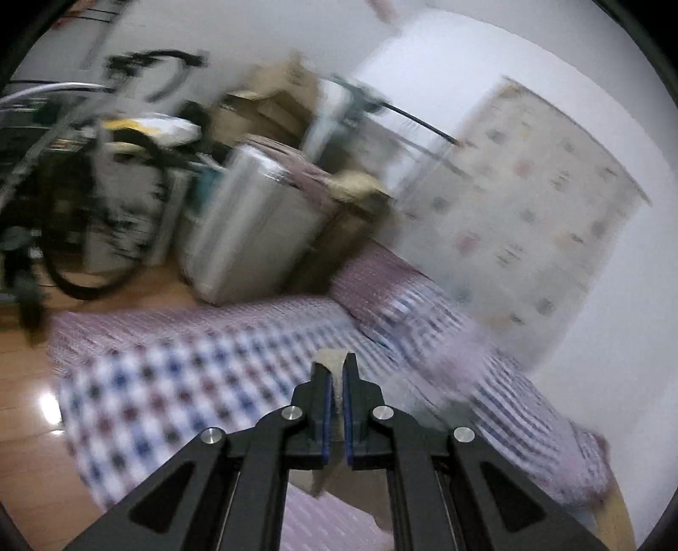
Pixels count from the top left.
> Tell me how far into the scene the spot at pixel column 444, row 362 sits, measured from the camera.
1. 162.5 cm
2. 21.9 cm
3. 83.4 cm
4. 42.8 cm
3
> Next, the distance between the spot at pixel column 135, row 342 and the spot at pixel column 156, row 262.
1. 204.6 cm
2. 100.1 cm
2
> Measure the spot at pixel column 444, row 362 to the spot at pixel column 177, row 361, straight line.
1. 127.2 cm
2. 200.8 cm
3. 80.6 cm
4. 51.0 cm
3
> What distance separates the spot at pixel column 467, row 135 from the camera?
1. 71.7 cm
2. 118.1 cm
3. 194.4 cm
2
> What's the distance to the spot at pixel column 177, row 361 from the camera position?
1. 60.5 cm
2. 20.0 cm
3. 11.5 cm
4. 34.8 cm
4
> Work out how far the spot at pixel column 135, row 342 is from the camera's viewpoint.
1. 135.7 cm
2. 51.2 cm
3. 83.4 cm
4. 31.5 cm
4
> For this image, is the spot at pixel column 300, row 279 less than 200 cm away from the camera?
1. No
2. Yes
2
